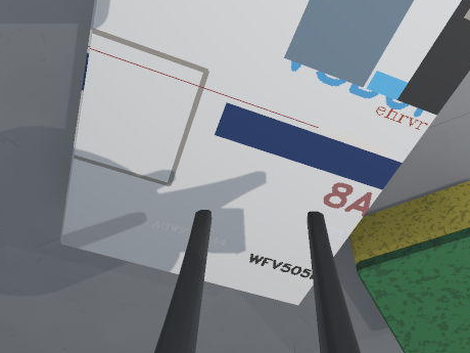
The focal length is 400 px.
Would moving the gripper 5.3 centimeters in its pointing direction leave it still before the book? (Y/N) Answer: N
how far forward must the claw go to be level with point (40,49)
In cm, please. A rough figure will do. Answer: That'd be 5 centimeters.
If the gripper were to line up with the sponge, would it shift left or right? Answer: Pretty sure it's right.
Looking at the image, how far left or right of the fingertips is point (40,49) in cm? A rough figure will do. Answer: Something like 8 centimeters left.
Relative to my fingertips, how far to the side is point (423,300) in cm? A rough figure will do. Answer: That's 7 centimeters right.
